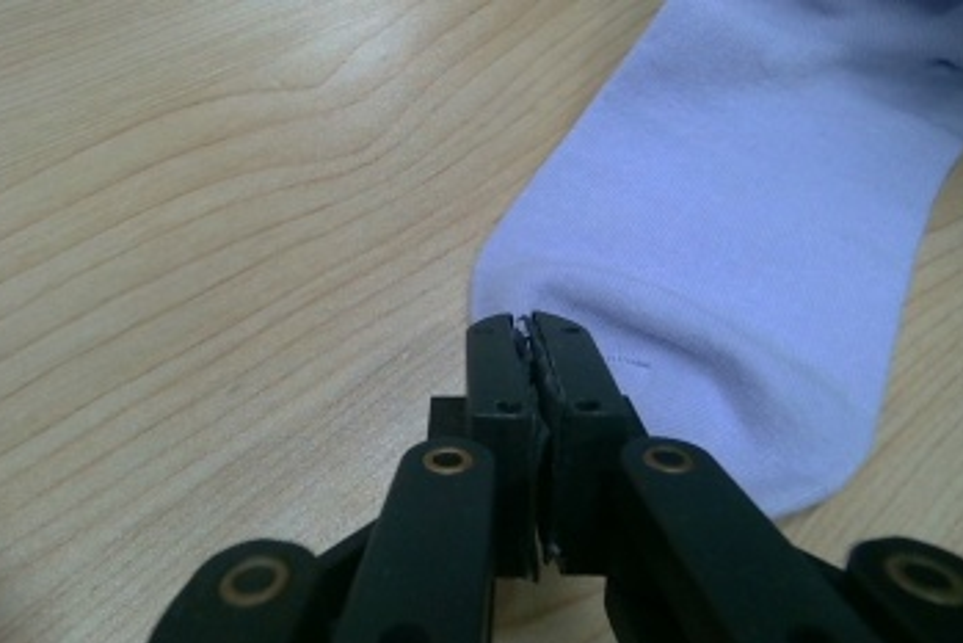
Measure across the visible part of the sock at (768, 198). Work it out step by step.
Actual size: about 7.9 cm
Edges: (582, 118), (911, 260)
Size in pixels = sqrt((911 - 582)^2 + (260 - 118)^2) = 358 px
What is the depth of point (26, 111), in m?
0.140
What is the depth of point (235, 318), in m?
0.119
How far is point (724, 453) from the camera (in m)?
0.093
